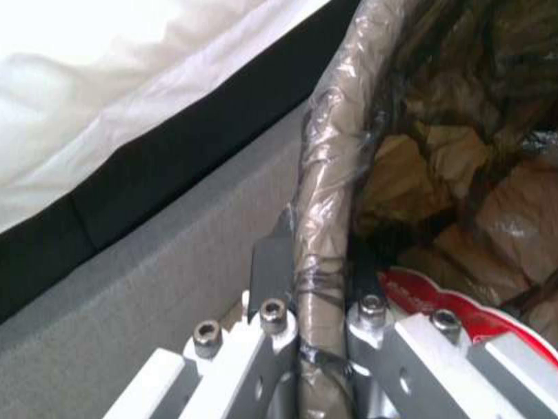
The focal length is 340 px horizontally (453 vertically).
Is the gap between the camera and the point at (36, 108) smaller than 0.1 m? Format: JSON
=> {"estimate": false}
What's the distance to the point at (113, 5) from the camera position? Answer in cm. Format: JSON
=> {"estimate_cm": 28.0}
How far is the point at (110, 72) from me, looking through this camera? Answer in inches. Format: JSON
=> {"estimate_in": 11.9}
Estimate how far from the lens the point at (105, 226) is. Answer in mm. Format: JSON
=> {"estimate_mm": 426}
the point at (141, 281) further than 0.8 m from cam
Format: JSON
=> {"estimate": false}
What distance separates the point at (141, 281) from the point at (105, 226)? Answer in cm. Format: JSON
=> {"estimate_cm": 7.0}
